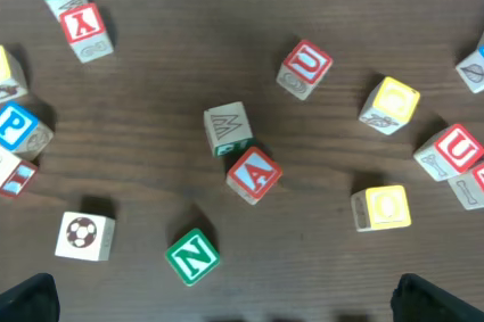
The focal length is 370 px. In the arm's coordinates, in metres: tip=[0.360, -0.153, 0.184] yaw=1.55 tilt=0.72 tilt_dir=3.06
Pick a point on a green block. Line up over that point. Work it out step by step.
Green block: at (193, 256)
Going straight down, the gripper lands at: (206, 276)
Error right in the picture ≈ -0.009 m
Error up in the picture ≈ 0.014 m
Picture right, in the arm's axes = (cos(yaw), sin(yaw)) = (cos(1.55), sin(1.55)) = (0.021, 1.000)
Picture up, in the arm's axes = (-sin(yaw), cos(yaw)) = (-1.000, 0.021)
Move = error right × picture right + error up × picture up = -0.009 × (0.021, 1.000) + 0.014 × (-1.000, 0.021) = (-0.014, -0.009) m
Target = tip + move = (0.360, -0.153) + (-0.014, -0.009) = (0.346, -0.162) m
Distance to move = √((-0.014)² + (-0.009)²) = 0.017 m
Lined up before moving (within 0.02 m)? 0.017 < 0.02, so yes
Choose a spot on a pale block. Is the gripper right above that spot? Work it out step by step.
Pale block: at (87, 229)
Going straight down, the gripper lands at: (206, 276)
Error right in the picture ≈ -0.083 m
Error up in the picture ≈ 0.031 m
Picture right, in the arm's axes = (cos(yaw), sin(yaw)) = (cos(1.55), sin(1.55)) = (0.021, 1.000)
Picture up, in the arm's axes = (-sin(yaw), cos(yaw)) = (-1.000, 0.021)
Move = error right × picture right + error up × picture up = -0.083 × (0.021, 1.000) + 0.031 × (-1.000, 0.021) = (-0.033, -0.082) m
Target = tip + move = (0.360, -0.153) + (-0.033, -0.082) = (0.327, -0.235) m
Distance to move = √((-0.033)² + (-0.082)²) = 0.088 m
Lined up (within 0.02 m)? 0.088 ≥ 0.02, so no
